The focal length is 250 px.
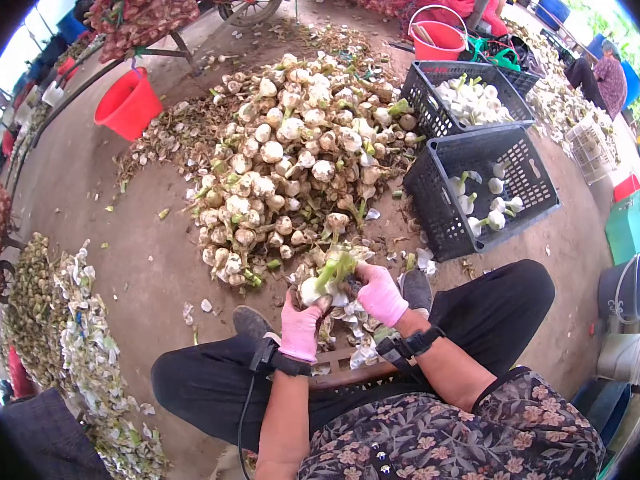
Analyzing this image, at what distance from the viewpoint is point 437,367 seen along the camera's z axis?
0.305 metres

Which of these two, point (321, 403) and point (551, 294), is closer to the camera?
point (551, 294)

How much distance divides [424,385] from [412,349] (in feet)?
0.268

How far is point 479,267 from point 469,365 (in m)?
0.504

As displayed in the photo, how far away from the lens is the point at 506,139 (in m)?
0.598

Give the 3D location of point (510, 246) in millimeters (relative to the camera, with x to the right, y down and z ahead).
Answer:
(689, 27, 692)

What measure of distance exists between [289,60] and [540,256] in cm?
116.0

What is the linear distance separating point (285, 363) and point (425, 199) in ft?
1.903

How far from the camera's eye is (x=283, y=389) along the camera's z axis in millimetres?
311

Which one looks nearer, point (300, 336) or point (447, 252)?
point (300, 336)

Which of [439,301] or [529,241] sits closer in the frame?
[439,301]

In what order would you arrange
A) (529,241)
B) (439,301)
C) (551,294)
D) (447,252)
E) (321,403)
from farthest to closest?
(529,241) > (447,252) > (439,301) > (321,403) > (551,294)

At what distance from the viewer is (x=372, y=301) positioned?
1.167 feet

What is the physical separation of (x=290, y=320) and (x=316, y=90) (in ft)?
1.948

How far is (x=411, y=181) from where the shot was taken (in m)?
0.708

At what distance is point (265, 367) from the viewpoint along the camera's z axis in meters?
0.342

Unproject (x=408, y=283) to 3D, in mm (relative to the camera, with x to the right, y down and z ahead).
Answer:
(248, 124, 658)

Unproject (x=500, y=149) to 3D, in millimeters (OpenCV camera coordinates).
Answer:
(631, -317, 647)

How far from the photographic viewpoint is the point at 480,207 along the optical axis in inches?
27.81

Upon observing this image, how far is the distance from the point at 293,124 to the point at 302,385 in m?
0.600

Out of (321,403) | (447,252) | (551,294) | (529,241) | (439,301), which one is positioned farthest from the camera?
(529,241)

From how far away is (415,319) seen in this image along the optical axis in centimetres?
33.9

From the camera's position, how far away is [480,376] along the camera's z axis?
26.5 cm
